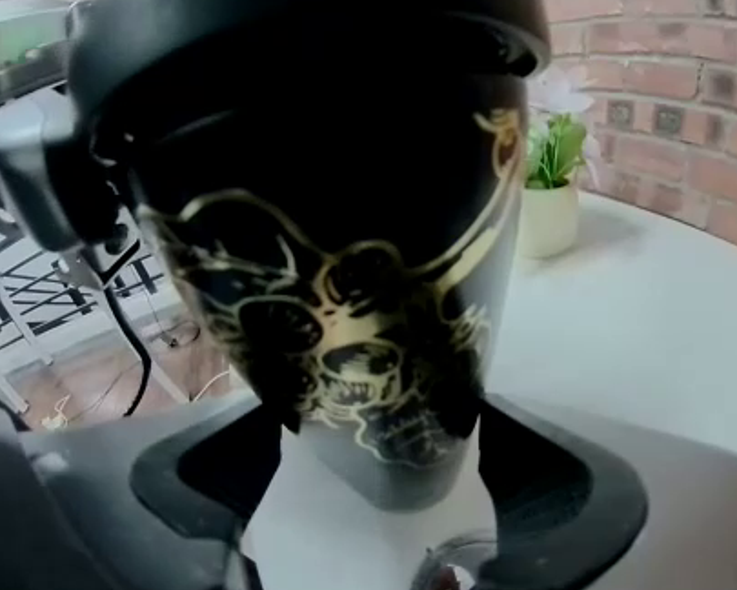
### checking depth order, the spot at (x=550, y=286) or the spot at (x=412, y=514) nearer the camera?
spot at (x=412, y=514)

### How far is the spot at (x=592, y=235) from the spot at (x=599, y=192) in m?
0.185

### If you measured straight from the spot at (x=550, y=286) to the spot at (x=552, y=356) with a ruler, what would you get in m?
0.089

